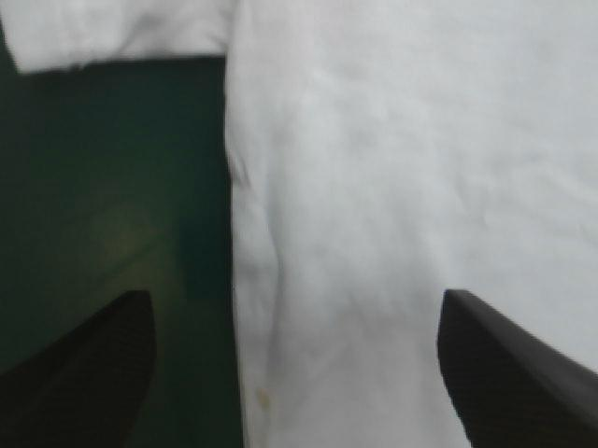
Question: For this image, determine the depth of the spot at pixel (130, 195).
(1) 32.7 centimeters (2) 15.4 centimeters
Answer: (2) 15.4 centimeters

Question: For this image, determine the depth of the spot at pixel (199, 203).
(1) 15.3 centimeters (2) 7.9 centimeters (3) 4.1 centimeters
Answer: (1) 15.3 centimeters

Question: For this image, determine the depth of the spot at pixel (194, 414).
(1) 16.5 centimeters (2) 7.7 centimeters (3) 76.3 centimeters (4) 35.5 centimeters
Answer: (1) 16.5 centimeters

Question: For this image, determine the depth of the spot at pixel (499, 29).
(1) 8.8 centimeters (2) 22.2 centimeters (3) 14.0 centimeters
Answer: (3) 14.0 centimeters

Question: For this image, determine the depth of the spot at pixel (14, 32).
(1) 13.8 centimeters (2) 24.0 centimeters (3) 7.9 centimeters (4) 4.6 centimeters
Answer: (1) 13.8 centimeters

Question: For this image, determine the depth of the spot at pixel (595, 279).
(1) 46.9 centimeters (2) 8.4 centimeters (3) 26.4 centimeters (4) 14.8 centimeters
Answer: (4) 14.8 centimeters

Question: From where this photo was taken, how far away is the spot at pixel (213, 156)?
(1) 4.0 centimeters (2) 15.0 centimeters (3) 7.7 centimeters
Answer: (2) 15.0 centimeters

